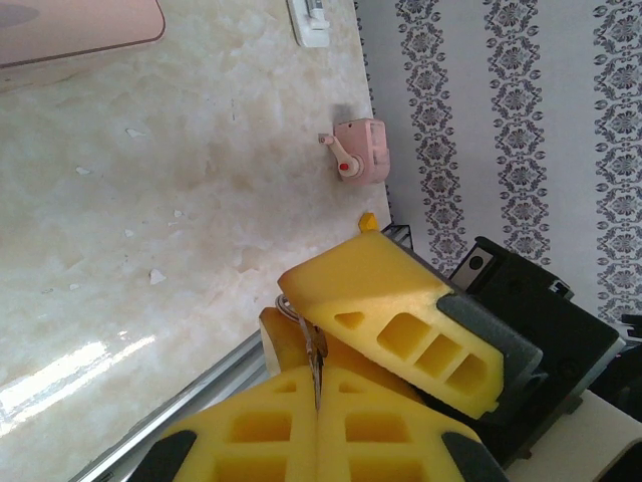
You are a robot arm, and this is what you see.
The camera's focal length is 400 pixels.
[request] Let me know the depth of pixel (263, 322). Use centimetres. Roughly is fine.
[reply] About 10 cm
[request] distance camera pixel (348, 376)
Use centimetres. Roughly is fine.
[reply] About 8 cm
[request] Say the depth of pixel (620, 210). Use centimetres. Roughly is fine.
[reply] About 57 cm
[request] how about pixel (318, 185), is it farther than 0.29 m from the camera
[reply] Yes
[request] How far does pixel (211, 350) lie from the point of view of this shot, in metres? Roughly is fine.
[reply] About 0.37 m
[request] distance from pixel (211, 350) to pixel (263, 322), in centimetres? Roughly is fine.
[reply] About 29 cm
